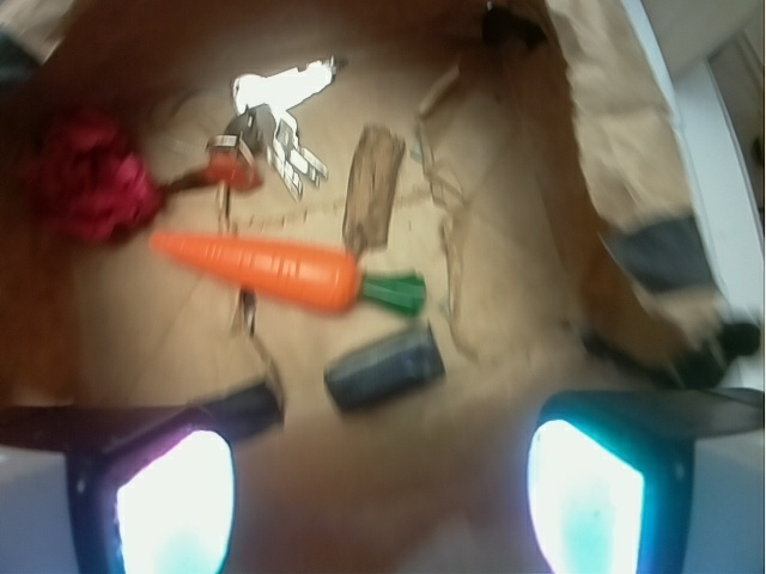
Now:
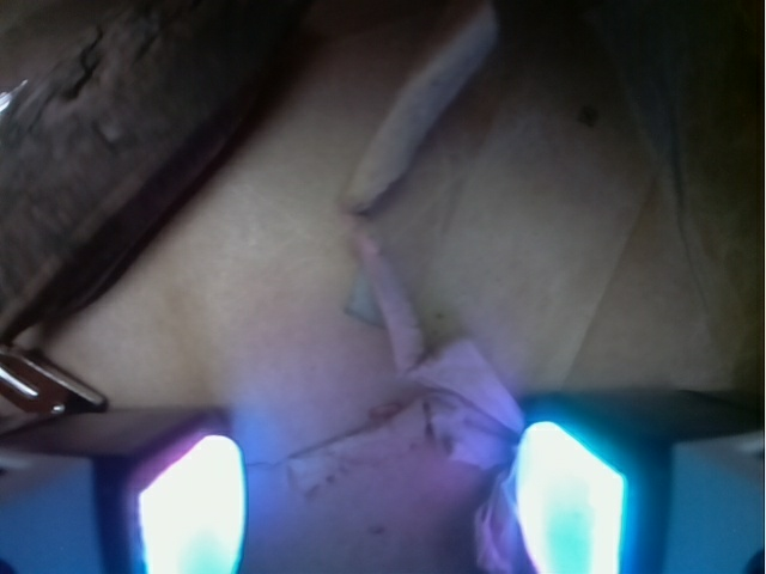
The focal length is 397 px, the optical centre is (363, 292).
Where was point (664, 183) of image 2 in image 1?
[522, 122]
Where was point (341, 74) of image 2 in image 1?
[418, 77]
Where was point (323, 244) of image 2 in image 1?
[405, 131]
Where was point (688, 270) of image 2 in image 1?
[528, 153]
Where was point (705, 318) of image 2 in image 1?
[533, 170]
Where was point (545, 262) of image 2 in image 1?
[476, 144]
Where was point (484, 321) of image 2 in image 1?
[453, 161]
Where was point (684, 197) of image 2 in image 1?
[529, 127]
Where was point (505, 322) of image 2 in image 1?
[460, 162]
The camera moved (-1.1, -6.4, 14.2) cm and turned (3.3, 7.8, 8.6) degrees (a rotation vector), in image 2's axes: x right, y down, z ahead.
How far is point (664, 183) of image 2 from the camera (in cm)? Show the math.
Match in image 1: (522, 122)
Lens distortion: too large to triangulate
Depth by eye ≈ 6.3 cm
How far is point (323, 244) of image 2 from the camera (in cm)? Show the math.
Match in image 1: (405, 131)
Lens distortion: small
Without the rotation = (405, 131) rotated by (-3.3, -7.8, -8.6) degrees = (328, 157)
Parallax in y = 157 - 244 = -87 px
Pixels from centre = 157 - 292 = -135 px
Depth = (focal length * move down - pixels from centre * move ahead) / parallax = (397 * (-6.4) - (-135) * 14.2) / (-87) = (-2540.8 - (-1917)) / (-87) = -623.8 / (-87) = 7.2 cm
